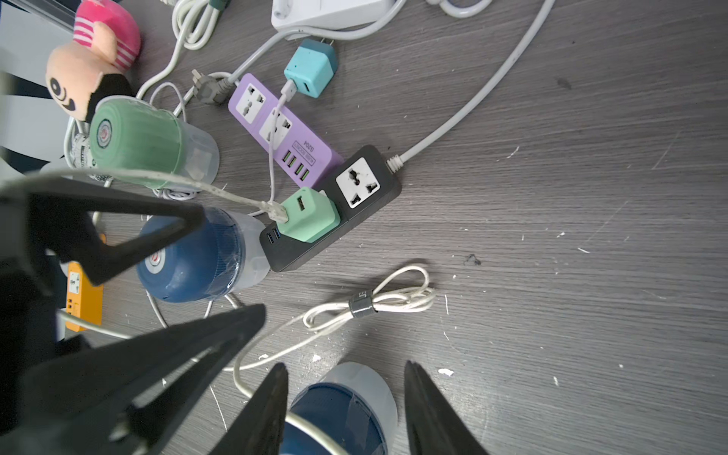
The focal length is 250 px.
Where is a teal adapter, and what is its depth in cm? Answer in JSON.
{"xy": [312, 67], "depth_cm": 26.2}
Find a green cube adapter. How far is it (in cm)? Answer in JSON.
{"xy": [312, 211], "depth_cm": 20.3}
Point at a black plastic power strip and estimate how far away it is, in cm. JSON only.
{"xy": [289, 253], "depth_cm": 23.8}
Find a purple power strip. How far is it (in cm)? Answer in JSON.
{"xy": [302, 149], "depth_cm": 26.6}
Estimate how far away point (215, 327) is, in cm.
11.1
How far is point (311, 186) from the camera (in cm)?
26.1
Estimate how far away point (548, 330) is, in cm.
20.2
